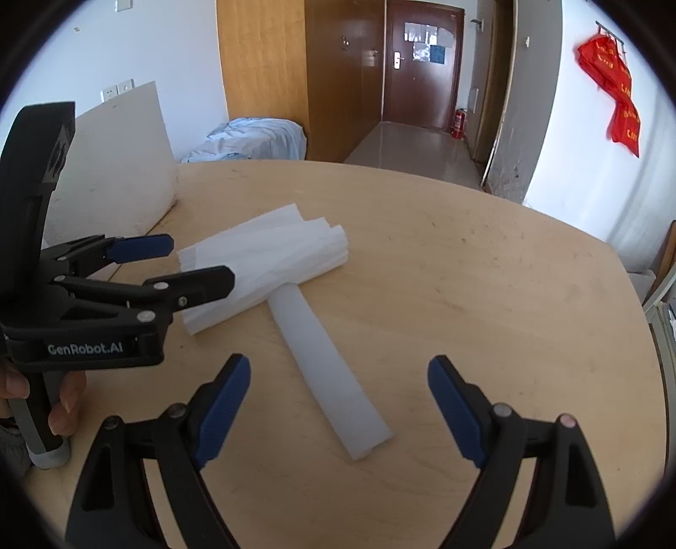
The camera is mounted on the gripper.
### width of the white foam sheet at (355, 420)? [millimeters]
23

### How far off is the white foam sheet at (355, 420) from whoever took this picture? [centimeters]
11.2

